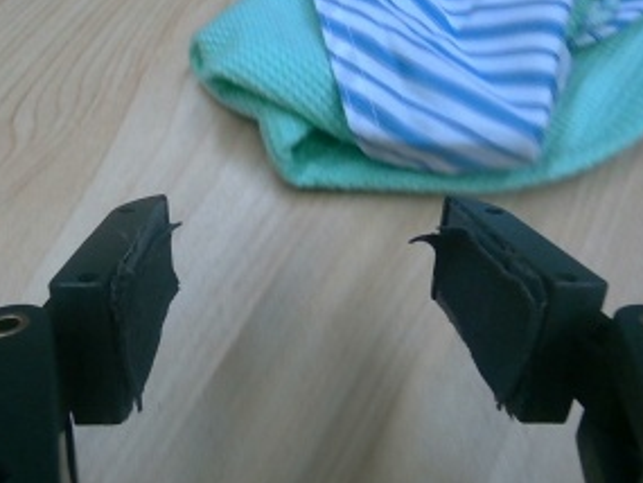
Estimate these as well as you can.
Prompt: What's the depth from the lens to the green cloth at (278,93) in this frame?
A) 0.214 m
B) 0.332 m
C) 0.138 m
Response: C

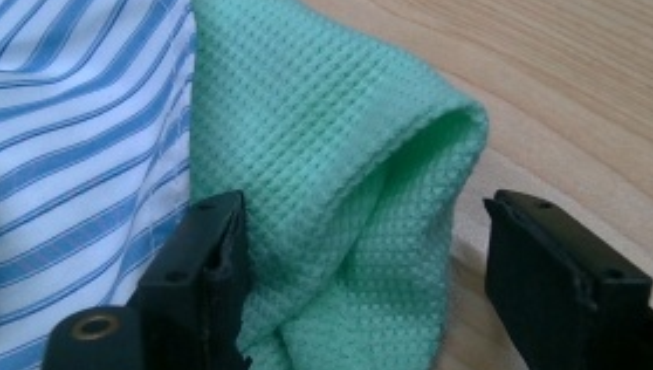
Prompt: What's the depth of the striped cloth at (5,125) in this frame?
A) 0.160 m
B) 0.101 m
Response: B

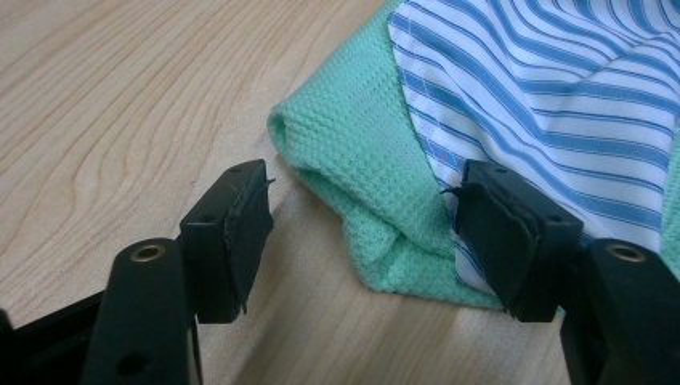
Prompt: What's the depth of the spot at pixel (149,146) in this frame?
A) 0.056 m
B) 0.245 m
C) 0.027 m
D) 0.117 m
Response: D

